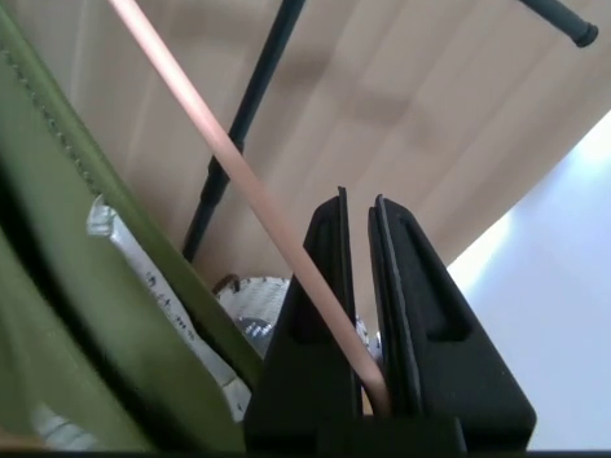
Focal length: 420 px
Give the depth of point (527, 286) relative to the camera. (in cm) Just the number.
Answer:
93.0
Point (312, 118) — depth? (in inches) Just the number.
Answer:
29.6
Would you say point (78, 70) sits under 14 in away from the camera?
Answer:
nope
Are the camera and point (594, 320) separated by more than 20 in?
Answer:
yep
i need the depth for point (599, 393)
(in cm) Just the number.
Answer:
78.1
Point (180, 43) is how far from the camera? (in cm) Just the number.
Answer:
61.7
